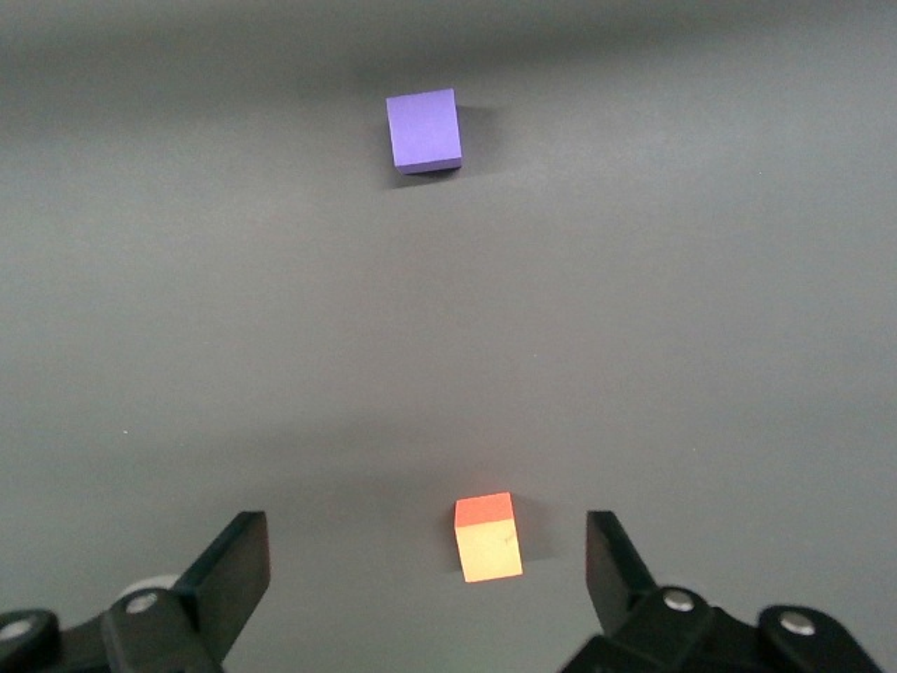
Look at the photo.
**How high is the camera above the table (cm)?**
roughly 56 cm

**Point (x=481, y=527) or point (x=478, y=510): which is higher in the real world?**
point (x=481, y=527)

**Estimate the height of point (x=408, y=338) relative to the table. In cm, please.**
roughly 0 cm

